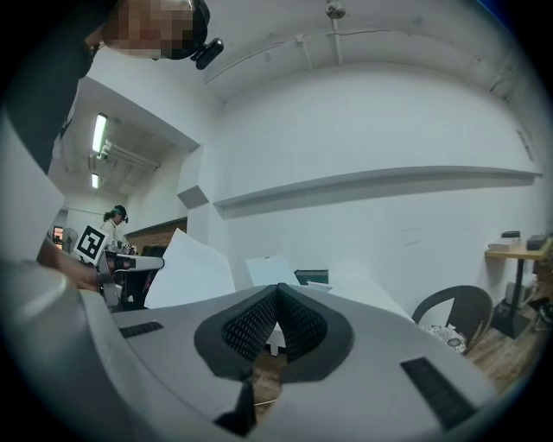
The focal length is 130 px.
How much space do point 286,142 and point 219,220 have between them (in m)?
0.98

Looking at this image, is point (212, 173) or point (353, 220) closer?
point (353, 220)

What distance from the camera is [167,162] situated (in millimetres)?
1993

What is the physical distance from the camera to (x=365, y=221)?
83.9 centimetres

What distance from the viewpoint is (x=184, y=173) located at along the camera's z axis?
3.994 feet

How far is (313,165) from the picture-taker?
2.896 ft

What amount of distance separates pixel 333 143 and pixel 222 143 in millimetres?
1179

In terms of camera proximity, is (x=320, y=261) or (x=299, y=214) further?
(x=299, y=214)

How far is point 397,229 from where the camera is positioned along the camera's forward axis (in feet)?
2.44

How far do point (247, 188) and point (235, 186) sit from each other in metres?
0.14

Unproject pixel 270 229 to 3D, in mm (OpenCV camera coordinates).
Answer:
(-56, 68, 1109)

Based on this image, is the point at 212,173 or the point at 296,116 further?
the point at 212,173

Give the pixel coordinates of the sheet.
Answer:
(186, 269)

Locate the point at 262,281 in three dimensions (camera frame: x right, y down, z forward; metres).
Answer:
(-0.077, 0.309, 0.628)

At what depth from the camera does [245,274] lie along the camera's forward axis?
3.748 feet

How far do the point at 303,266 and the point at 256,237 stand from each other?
477mm

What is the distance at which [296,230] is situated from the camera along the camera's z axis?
3.359ft
